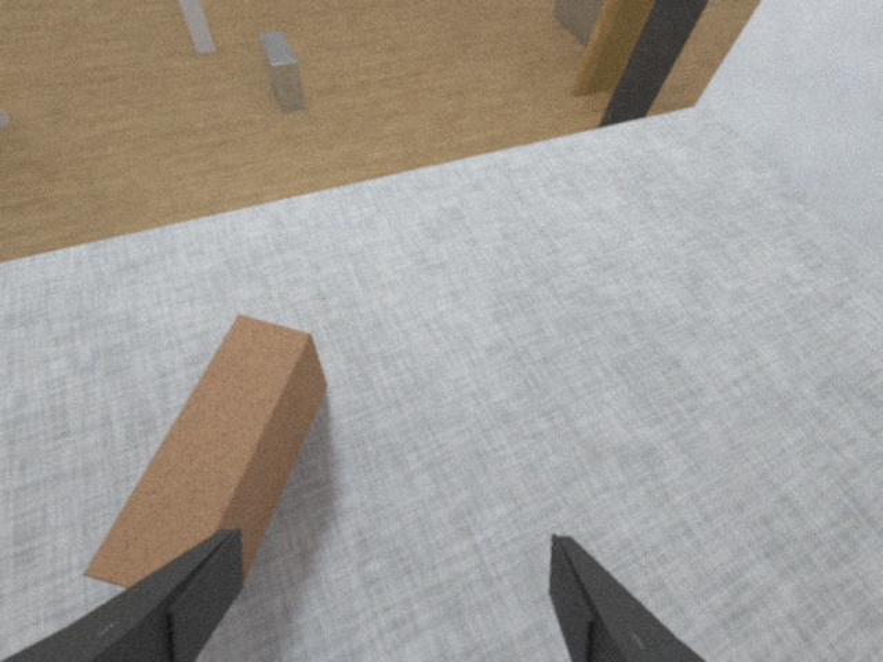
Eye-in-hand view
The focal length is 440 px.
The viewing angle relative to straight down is 31°.
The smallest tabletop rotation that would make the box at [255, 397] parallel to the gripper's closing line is 77°.
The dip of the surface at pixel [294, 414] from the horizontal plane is 90°.
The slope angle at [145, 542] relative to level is 0°.
